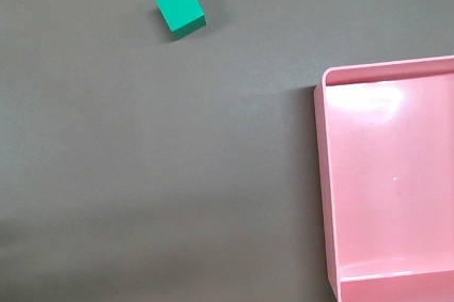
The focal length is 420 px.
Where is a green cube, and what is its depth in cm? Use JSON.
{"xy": [181, 10], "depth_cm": 53.5}
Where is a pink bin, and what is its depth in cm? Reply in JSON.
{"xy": [418, 136], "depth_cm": 60.6}
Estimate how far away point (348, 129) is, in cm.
60.4
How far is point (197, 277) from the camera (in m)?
0.638
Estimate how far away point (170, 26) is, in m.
0.539
